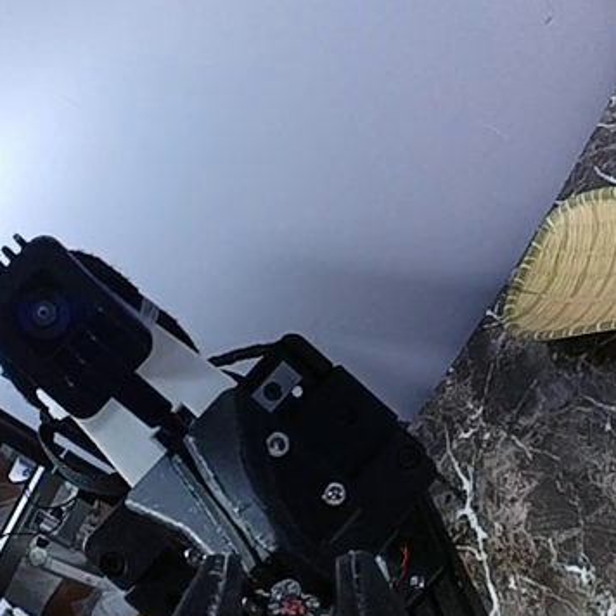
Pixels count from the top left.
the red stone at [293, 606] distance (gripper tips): 7 mm.
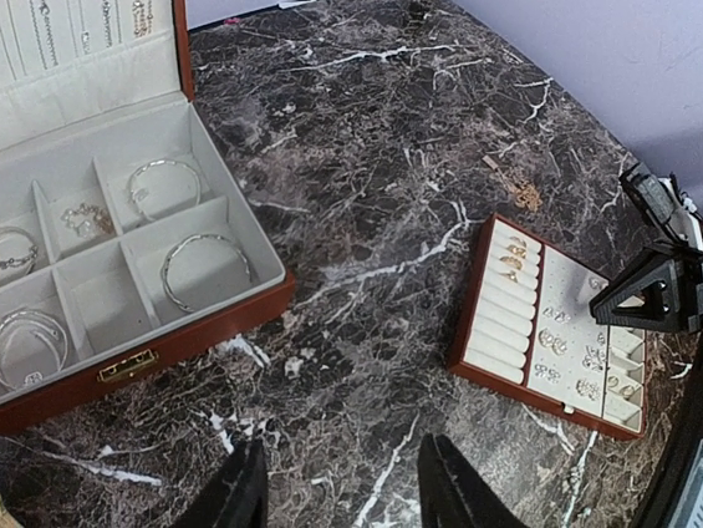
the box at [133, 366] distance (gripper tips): 173 mm.
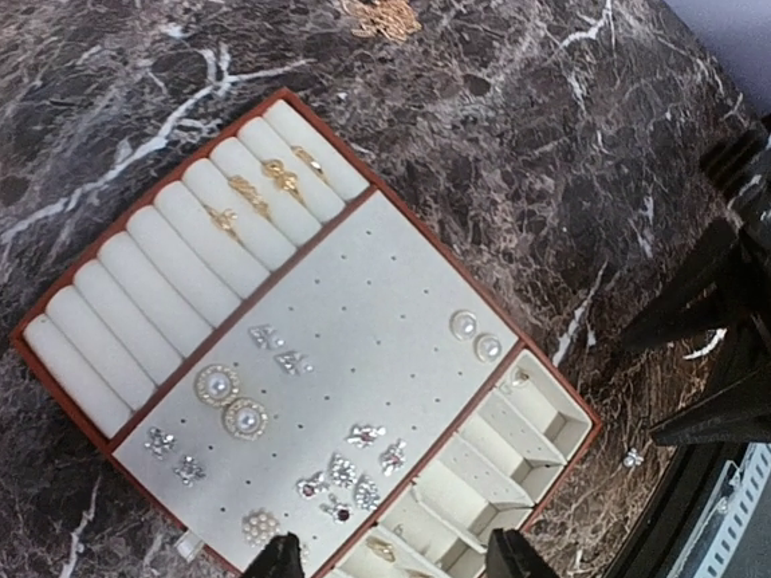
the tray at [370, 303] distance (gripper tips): 103 mm.
